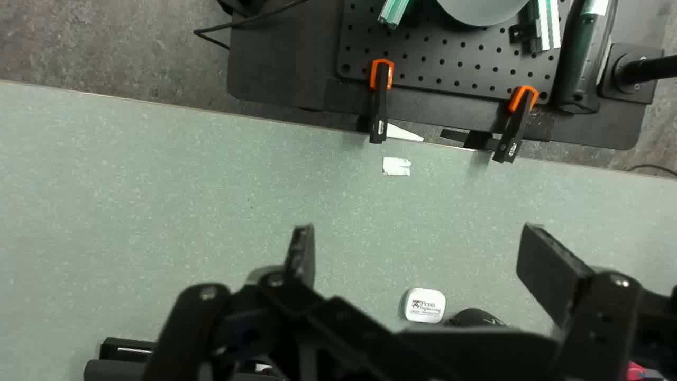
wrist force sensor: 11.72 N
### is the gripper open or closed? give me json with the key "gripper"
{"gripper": "open"}

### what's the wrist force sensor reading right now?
the wrist force sensor reads 11.72 N.

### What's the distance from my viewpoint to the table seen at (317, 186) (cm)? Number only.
56.4

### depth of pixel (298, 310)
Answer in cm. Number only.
9.8

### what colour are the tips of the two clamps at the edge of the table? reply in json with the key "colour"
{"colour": "orange"}

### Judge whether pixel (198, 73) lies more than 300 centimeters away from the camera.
no

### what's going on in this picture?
a black robot gripper is over a pale green speckled table with a small white container and a scrap of white material on it, and a black perforated board is clamped near the far edge.

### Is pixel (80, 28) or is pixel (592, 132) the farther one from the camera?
pixel (80, 28)

